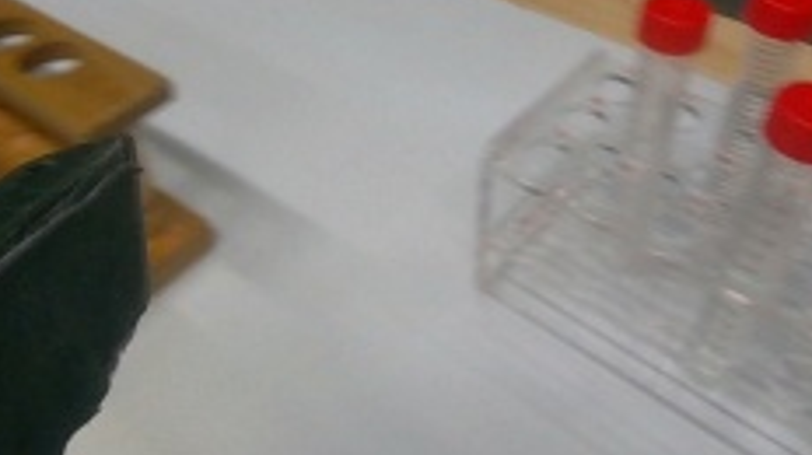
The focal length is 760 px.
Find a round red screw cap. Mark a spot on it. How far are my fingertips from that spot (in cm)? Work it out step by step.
Where the fingertips would meet: at (496, 166), depth ≈ 11.2 cm
Round red screw cap: at (677, 8), depth ≈ 21.8 cm
Ahead = object depth - fingertip depth = 21.8 - 11.2 = 10.6 cm
Right of the fingertips ≈ 6.0 cm
Down from the fingertips ≈ -3.9 cm
Total distance = √(ahead² + right² + down²) = √(10.6² + 6.0² + (-3.9)²) = 12.8 cm
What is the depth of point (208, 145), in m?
0.367
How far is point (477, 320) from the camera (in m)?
0.289
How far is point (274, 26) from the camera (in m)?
0.446
